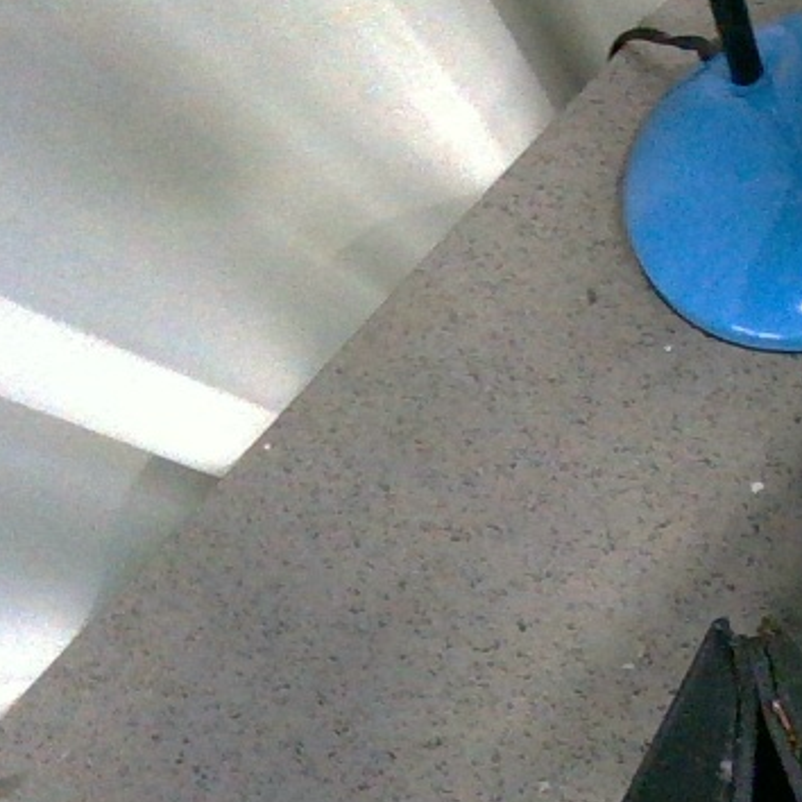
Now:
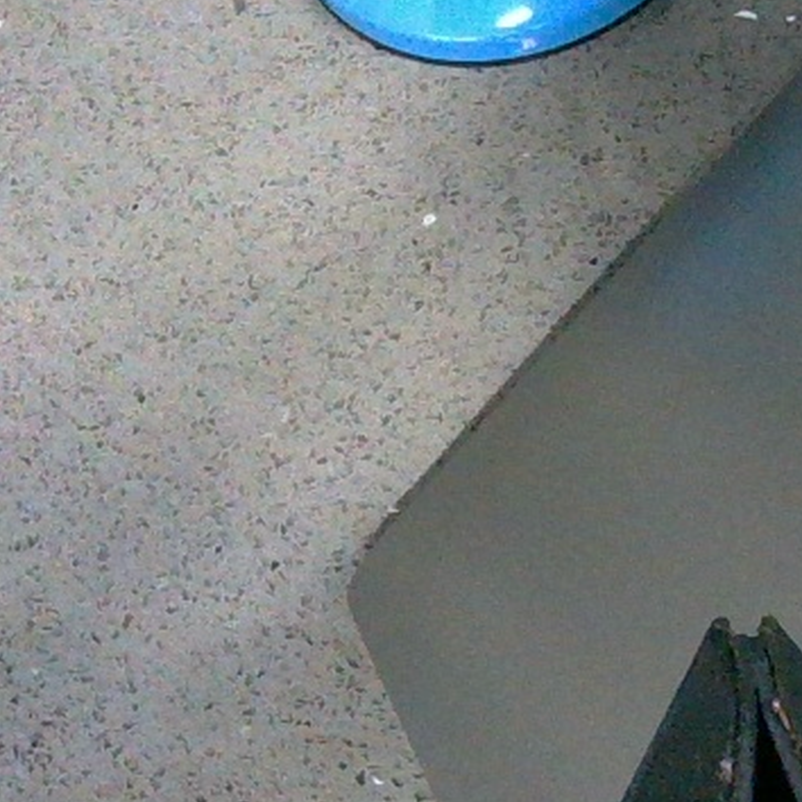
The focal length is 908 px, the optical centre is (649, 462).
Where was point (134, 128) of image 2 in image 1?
[511, 399]
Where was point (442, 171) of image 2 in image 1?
[767, 444]
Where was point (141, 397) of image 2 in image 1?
[522, 627]
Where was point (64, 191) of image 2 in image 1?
[457, 450]
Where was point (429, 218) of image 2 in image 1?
[757, 485]
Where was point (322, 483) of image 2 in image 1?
hidden
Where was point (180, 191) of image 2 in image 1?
[549, 454]
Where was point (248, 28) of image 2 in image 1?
[599, 317]
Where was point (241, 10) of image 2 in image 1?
[593, 301]
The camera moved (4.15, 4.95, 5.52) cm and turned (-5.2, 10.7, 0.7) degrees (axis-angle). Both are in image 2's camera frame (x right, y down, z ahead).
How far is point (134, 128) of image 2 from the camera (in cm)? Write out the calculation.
Same point in image 1: (511, 399)
Lens distortion: small
With the camera's turn undone = (511, 399) rotated by (5.2, -10.7, -0.7) degrees = (326, 313)
Parallax in x = 326 - 134 = 192 px
Pixels from centre = 326 - 649 = -323 px
Depth = (focal length * move right - pixels from centre * move ahead) / parallax = (908 * 4.15 - (-323) * 5.52) / 192 = (3768.2 - (-1782.96)) / 192 = 5551.16 / 192 = 28.9 cm
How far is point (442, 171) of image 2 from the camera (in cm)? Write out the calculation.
Same point in image 1: (767, 444)
Lens distortion: small
With the camera's turn undone = (767, 444) rotated by (5.2, -10.7, -0.7) degrees = (596, 361)
Parallax in y = 361 - 171 = 190 px
Pixels from centre = 361 - 462 = -101 px
Depth = (focal length * move down - pixels from centre * move ahead) / parallax = (908 * 4.95 - (-101) * 5.52) / 190 = (4494.6 - (-557.52)) / 190 = 5052.12 / 190 = 26.6 cm
